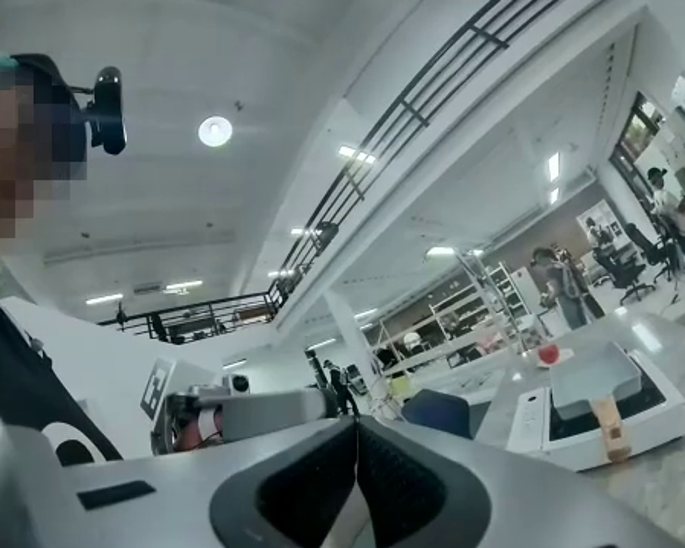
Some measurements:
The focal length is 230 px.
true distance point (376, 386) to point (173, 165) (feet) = 15.9
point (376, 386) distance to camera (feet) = 9.3
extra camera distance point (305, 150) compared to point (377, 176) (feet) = 3.4
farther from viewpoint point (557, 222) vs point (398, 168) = point (557, 222)
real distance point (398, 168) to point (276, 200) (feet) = 10.1
